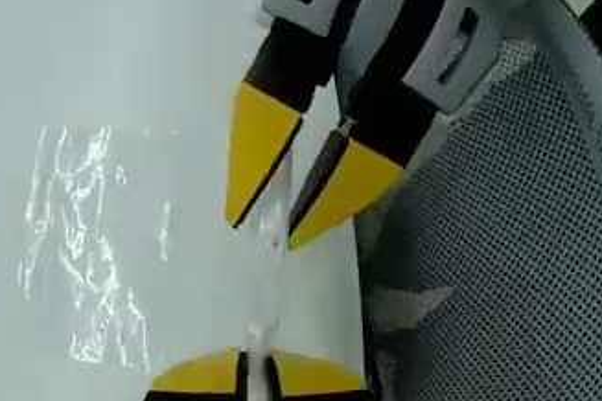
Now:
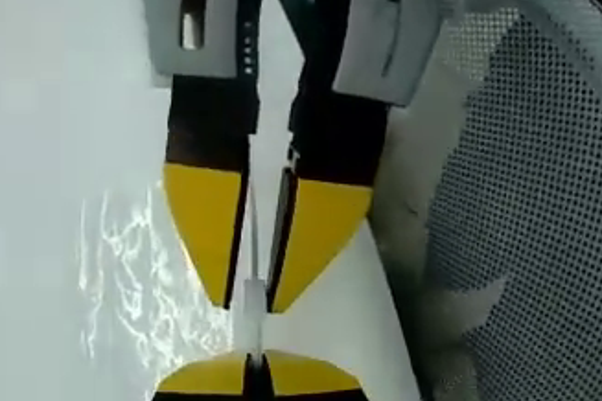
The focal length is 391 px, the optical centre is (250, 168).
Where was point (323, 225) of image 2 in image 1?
[356, 184]
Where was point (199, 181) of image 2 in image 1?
moved
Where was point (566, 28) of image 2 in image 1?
[577, 82]
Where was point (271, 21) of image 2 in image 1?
out of view
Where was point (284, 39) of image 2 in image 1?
hidden
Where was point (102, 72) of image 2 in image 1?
out of view
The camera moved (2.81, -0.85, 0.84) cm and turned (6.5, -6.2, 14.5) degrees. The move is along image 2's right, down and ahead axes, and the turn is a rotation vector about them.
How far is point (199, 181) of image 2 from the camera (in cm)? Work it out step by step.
In image 1: it moved, so can't triangulate
Depth ≈ 12.2 cm
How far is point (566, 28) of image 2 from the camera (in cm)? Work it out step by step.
In image 1: (577, 82)
Lens distortion: too large to triangulate
Depth ≈ 13.8 cm
